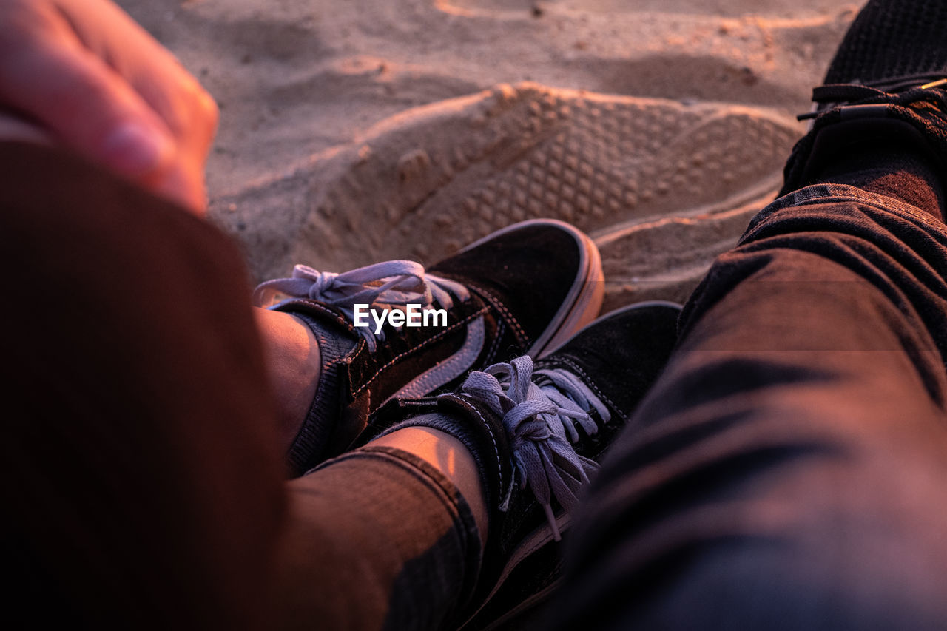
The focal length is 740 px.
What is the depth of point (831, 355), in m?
0.283
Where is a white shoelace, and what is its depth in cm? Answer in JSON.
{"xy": [367, 289], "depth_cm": 51.3}
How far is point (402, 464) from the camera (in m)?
0.379
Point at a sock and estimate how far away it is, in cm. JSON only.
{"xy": [324, 397], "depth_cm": 44.9}
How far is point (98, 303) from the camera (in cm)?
22.1
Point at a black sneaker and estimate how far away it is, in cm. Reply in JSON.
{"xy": [453, 314], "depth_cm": 54.4}
